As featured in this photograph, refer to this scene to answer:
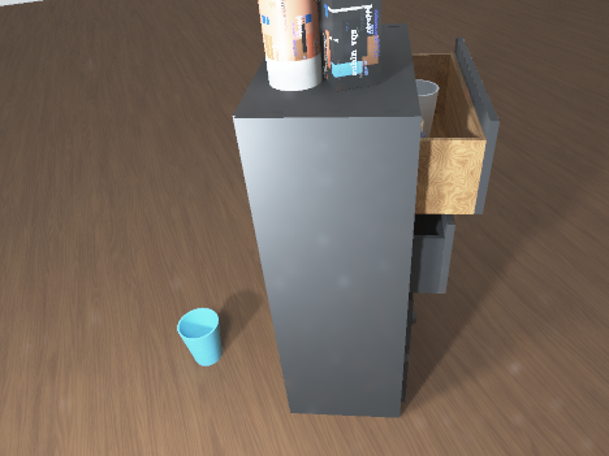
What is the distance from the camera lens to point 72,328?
1266mm

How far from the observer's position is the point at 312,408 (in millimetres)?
996

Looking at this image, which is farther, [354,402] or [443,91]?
[354,402]

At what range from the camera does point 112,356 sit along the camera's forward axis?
3.875 feet

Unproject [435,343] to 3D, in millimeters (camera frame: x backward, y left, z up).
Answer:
(-1118, -312, -277)

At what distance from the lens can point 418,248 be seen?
2.375 ft

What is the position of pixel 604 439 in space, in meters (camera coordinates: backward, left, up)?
(-0.902, -0.590, -0.418)

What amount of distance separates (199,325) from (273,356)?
191 mm

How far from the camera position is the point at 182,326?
1.105 metres

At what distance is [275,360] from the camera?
1126 millimetres

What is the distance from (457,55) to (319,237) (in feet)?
1.384

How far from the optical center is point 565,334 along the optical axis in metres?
1.101

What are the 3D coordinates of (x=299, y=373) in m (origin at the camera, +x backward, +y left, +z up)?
(-0.922, 0.008, -0.282)

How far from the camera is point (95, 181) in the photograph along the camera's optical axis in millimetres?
1838

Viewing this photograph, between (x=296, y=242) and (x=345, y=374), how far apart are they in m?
0.339

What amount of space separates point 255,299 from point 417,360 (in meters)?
0.453

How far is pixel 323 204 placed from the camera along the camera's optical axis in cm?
66.0

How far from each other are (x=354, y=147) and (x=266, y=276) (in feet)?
0.898

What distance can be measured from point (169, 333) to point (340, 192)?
0.762 m
